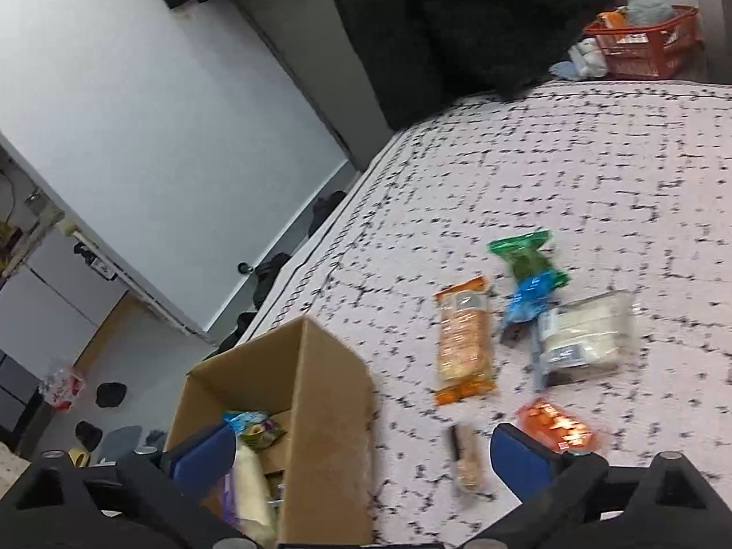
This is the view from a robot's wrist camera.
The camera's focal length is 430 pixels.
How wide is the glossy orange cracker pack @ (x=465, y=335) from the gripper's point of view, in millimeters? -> 40 mm
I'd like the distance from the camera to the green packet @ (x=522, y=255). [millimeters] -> 320 mm
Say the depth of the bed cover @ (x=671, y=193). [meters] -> 0.296 m
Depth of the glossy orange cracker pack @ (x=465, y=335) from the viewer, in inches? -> 12.7 in
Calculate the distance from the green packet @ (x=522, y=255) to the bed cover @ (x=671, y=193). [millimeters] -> 164 mm
